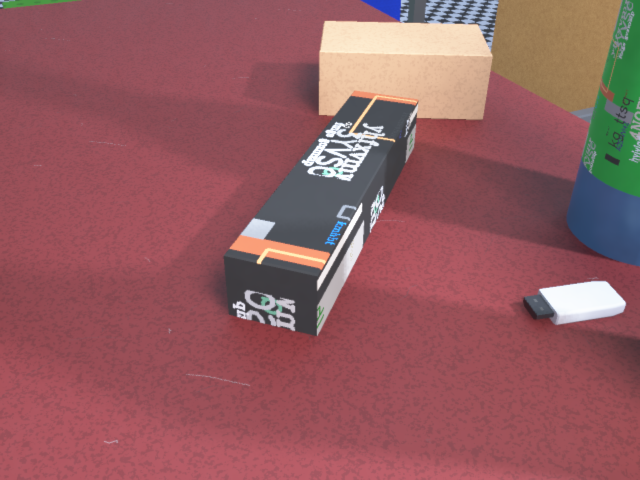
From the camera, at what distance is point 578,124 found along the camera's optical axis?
0.50 m

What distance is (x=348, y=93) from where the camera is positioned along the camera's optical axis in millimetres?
499

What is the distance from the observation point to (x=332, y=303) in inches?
12.81

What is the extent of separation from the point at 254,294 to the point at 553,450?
0.463 feet

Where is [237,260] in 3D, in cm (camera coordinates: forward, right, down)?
(30.0, -3.7, 0.9)

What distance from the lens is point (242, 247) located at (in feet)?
1.00

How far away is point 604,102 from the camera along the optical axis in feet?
1.12

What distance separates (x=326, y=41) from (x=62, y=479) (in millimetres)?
359

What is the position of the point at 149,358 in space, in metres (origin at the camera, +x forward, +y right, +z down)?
(0.298, -0.075, 0.052)

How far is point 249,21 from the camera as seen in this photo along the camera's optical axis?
0.70 meters

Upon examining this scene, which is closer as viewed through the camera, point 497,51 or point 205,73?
point 205,73

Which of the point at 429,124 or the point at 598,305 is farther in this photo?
the point at 429,124

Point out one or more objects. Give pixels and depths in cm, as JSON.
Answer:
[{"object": "plug", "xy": [575, 302], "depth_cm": 32.0}]

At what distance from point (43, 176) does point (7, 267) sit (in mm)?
98

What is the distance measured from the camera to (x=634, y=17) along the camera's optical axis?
0.31 m

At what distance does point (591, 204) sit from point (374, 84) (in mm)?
195

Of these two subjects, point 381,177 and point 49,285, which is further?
point 381,177

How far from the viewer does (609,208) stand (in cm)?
35.1
